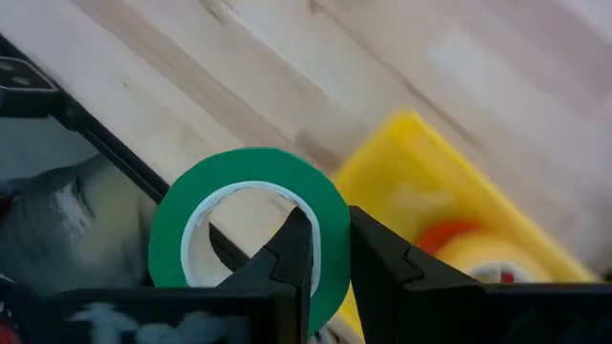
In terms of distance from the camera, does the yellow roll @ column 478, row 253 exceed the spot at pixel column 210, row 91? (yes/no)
No
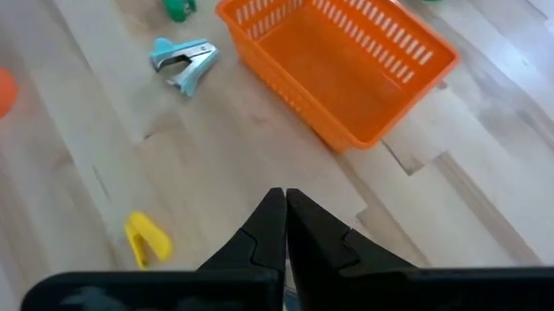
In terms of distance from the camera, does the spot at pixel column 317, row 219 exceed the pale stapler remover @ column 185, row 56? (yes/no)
No
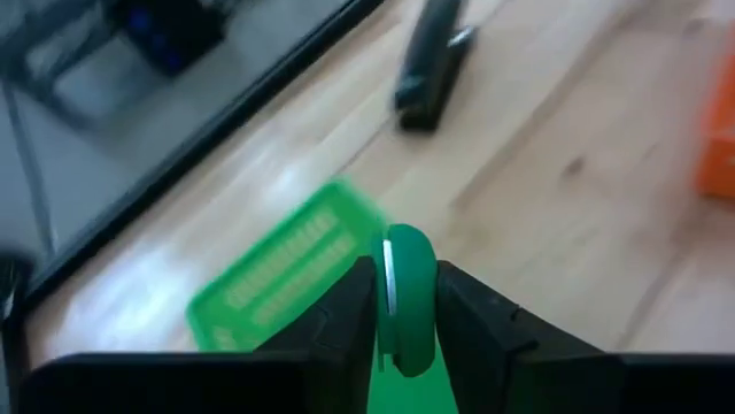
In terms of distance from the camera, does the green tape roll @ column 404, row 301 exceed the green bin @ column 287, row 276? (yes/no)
No
